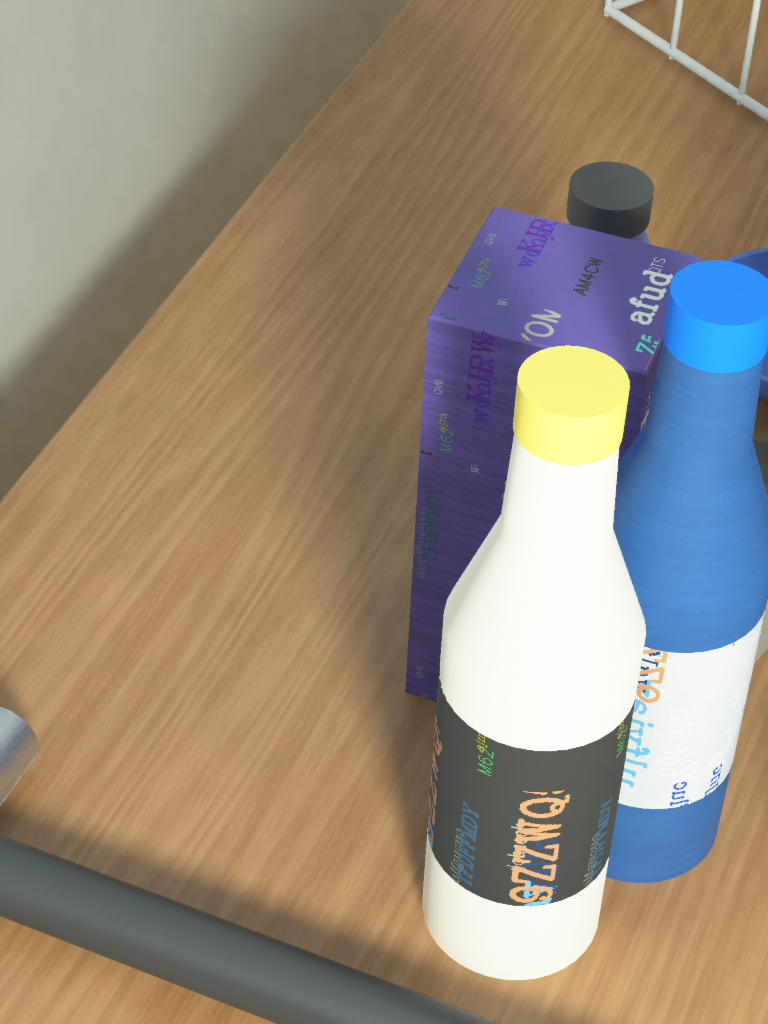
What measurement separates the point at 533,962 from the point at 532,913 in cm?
2.7

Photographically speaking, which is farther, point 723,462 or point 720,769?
point 720,769

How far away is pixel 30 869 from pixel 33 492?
0.693 feet

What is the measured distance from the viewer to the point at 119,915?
0.712m

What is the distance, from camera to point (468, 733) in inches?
25.89

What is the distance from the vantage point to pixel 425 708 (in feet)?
2.669

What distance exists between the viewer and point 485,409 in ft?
2.343

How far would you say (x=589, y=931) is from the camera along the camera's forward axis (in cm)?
73.1

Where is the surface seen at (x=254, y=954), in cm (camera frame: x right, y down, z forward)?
(-4.1, 14.0, 70.1)

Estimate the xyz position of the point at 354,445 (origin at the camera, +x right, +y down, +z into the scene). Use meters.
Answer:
(-0.012, -0.028, 0.919)

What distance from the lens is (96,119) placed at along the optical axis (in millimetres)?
1055

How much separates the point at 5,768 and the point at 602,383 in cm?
28.1

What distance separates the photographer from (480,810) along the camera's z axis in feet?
2.216

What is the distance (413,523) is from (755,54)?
0.405 meters

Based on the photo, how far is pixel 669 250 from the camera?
2.386 feet

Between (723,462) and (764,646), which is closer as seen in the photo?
(723,462)

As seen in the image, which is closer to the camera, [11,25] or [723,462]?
[723,462]

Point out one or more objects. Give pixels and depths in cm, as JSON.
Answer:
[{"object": "bottle", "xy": [693, 569], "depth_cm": 66.0}]
